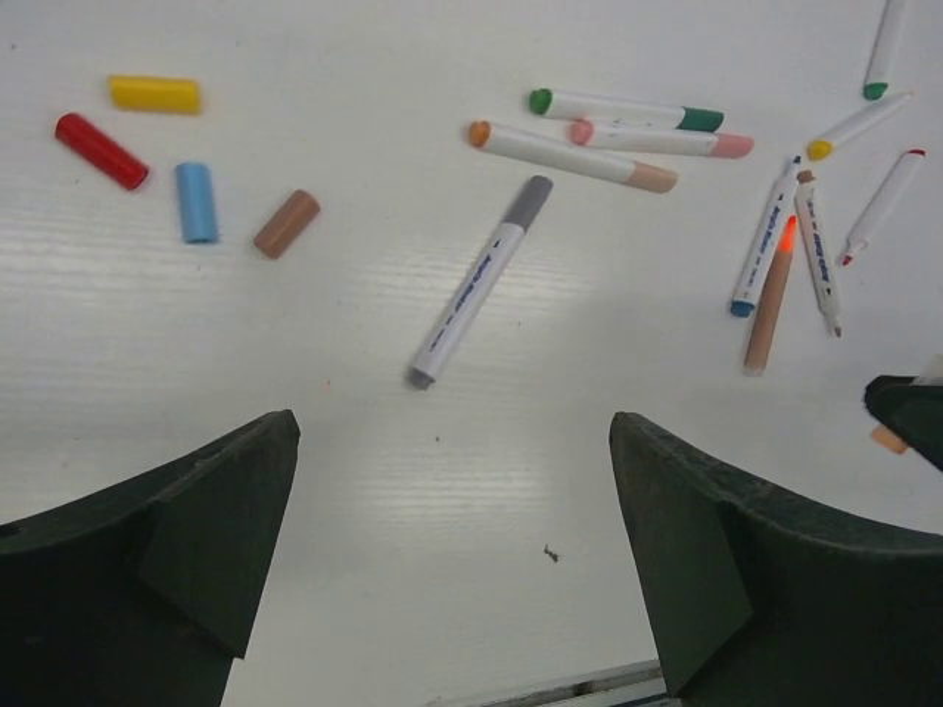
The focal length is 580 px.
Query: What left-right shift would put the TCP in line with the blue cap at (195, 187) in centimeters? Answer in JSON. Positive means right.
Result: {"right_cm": -10.5}
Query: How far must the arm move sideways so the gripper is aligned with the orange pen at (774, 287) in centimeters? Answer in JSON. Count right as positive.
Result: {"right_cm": 19.1}
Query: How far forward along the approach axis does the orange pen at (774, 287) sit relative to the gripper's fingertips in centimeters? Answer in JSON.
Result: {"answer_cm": 17.6}
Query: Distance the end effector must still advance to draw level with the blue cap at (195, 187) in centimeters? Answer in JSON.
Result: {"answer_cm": 11.6}
